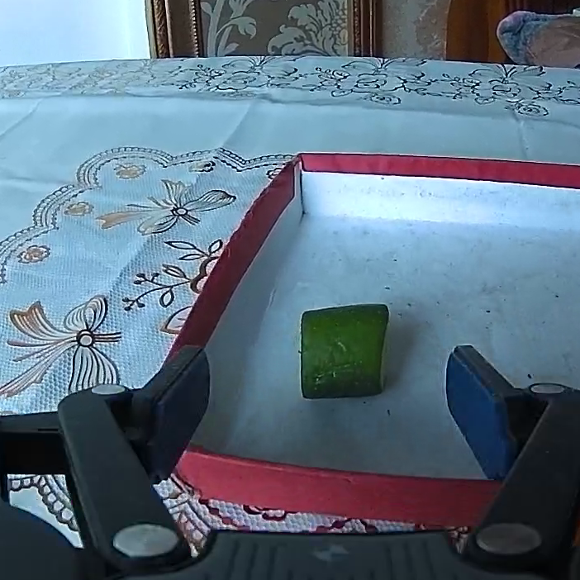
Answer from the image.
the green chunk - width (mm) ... 27
